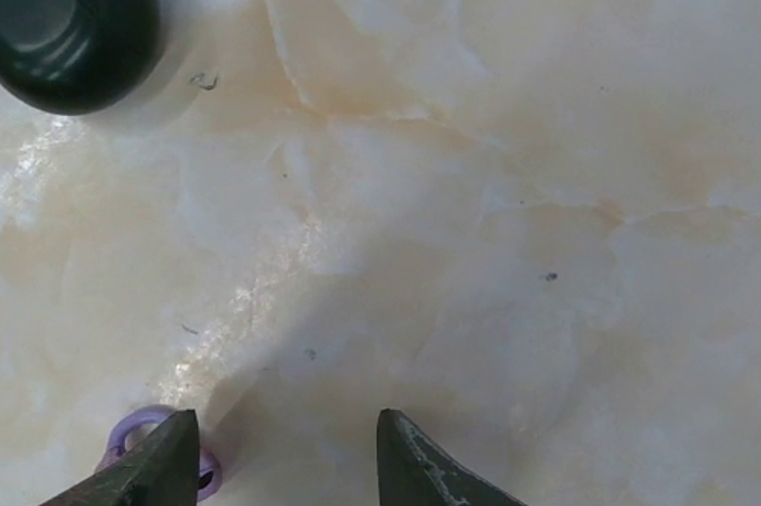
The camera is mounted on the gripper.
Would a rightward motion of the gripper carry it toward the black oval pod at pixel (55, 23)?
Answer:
No.
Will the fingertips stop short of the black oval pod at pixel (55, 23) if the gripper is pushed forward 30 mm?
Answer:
Yes.
